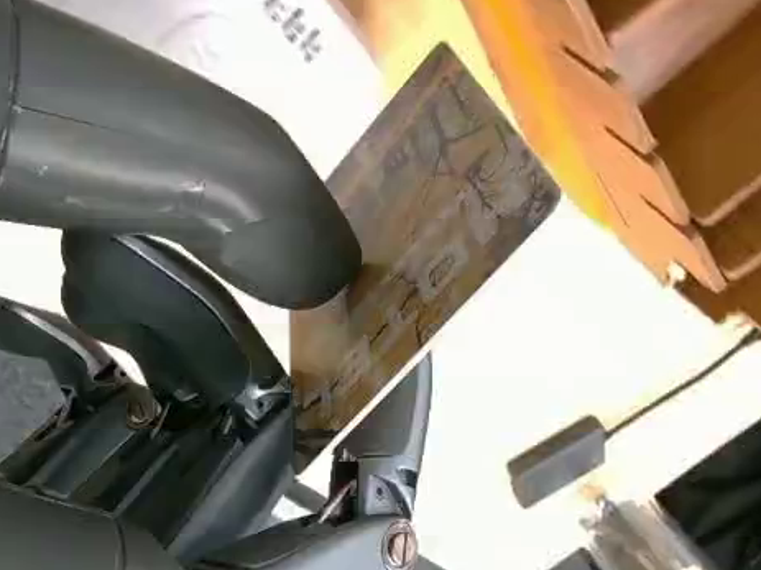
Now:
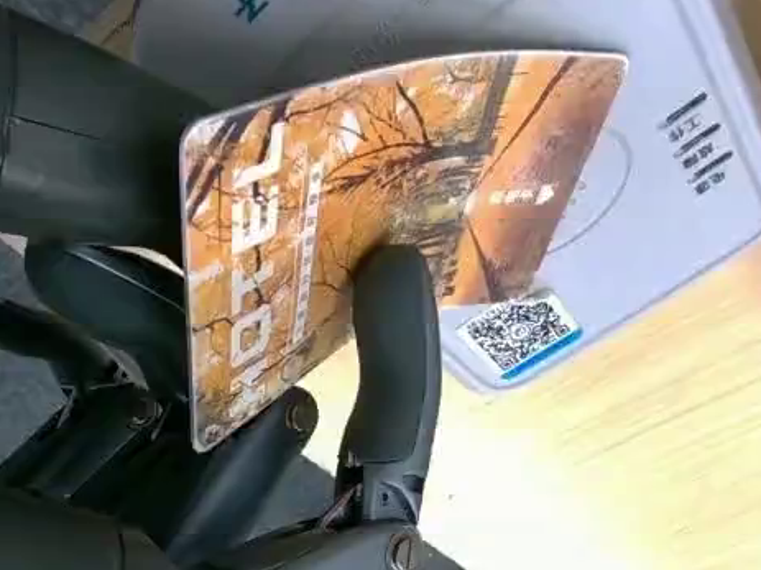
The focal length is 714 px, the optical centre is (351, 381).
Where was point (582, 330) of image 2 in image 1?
hidden
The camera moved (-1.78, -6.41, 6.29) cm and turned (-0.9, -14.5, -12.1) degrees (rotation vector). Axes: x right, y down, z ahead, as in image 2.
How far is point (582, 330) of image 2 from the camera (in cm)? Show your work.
Same point in image 1: hidden, so can't triangulate
Depth ≈ 22.1 cm
